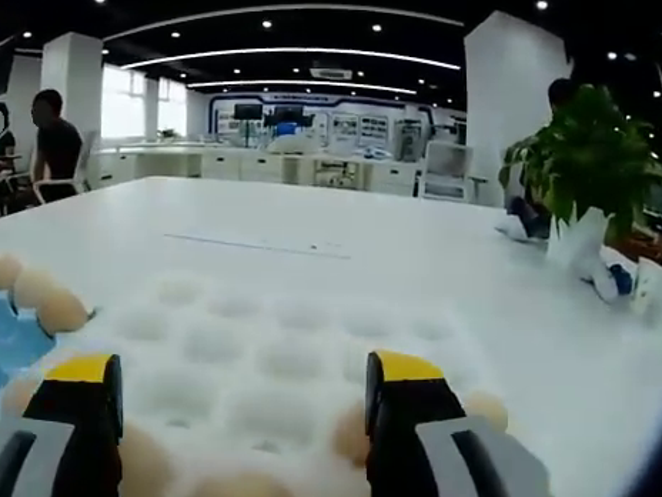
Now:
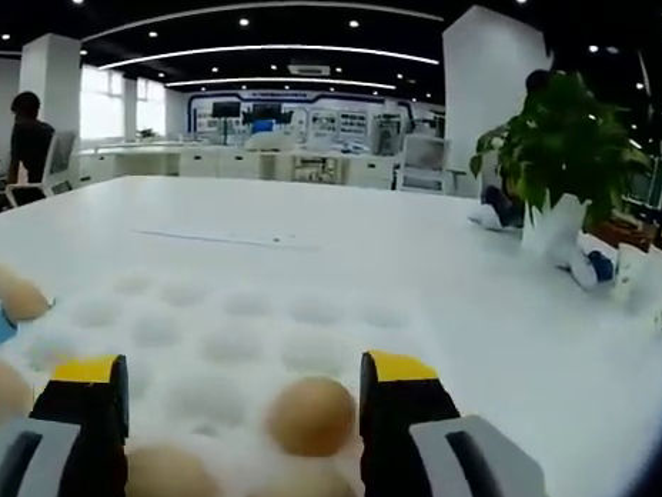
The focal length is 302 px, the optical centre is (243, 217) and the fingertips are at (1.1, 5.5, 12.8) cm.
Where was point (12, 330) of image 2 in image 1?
[50, 342]
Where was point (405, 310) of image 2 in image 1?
[449, 322]
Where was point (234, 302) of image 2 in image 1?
[275, 311]
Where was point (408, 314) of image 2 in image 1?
[452, 326]
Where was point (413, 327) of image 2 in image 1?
[457, 339]
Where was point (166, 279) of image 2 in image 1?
[203, 286]
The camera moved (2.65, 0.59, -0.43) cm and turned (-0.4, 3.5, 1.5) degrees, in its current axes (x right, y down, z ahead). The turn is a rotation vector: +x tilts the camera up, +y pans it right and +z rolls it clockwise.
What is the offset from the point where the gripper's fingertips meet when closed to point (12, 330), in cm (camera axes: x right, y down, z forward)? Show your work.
In image 1: (50, 342)
Lens distortion: too large to triangulate
Depth by eye ≈ 16.6 cm
Right of the camera ≈ -17.4 cm
Down from the camera ≈ 8.6 cm
Offset = (right, down, depth) − fingertips = (-17.4, 8.6, 16.6) − (1.1, 5.5, 12.8) = (-18.5, 3.1, 3.8) cm
If I closed now, would that point be between the fingertips? no
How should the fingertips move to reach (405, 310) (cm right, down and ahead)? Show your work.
In image 1: (449, 322)
Lens distortion: too large to triangulate
Depth by eye ≈ 21.5 cm
Right of the camera ≈ 13.4 cm
Down from the camera ≈ 7.7 cm
Offset = (right, down, depth) − fingertips = (13.4, 7.7, 21.5) − (1.1, 5.5, 12.8) = (12.3, 2.2, 8.7) cm
If I closed now, would that point be between the fingertips? no
